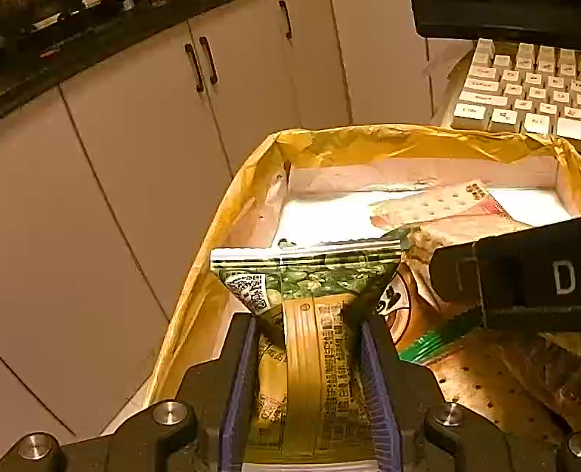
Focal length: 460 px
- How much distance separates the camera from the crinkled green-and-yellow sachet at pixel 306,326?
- It's roughly 10.3cm from the lens.
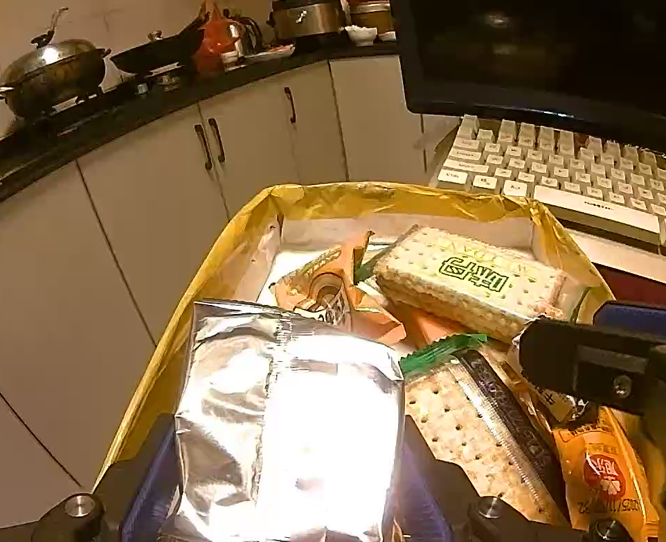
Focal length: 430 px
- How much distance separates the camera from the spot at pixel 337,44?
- It's roughly 154.6cm from the lens.
